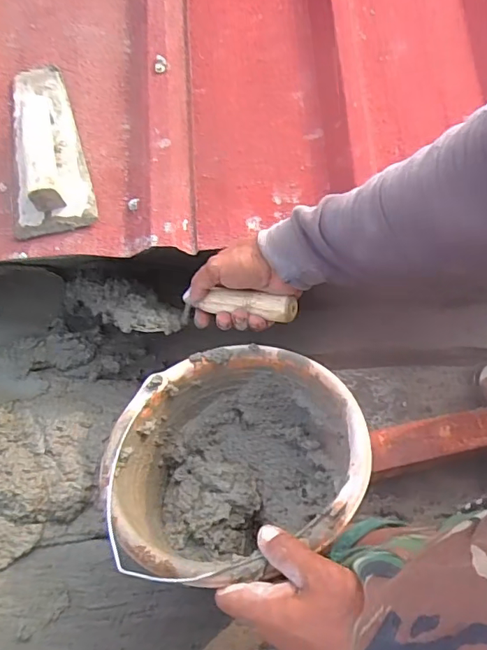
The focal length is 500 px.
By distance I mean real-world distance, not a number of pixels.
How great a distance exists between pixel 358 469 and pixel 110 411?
0.357 metres

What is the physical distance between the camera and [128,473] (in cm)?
50.2

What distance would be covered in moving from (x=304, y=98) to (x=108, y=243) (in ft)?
1.084

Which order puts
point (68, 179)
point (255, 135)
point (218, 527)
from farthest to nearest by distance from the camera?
point (255, 135)
point (68, 179)
point (218, 527)

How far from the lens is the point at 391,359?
790 mm

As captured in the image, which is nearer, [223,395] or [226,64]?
[223,395]

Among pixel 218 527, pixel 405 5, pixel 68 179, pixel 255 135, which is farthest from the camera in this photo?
pixel 405 5

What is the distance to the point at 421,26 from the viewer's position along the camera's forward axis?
0.748 m

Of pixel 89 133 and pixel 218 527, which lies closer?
pixel 218 527

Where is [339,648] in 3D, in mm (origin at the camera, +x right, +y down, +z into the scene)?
(65, 217, 336)

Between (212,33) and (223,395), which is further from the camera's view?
(212,33)

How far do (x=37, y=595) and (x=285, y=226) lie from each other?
0.496 metres

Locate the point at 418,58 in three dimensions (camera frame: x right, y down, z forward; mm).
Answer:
(255, -389, 732)

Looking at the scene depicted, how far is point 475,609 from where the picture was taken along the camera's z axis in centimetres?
16.3

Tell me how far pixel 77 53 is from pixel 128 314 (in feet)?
1.137

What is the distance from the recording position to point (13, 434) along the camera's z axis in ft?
2.077

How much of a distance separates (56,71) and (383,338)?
0.591 m

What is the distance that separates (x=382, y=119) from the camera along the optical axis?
683 millimetres

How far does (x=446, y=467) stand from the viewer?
0.723 meters

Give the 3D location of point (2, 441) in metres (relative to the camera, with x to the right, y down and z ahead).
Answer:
(-0.301, 0.146, 0.625)

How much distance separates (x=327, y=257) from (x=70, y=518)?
0.435 meters

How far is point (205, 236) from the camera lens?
61.0 centimetres

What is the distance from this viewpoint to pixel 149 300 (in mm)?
665
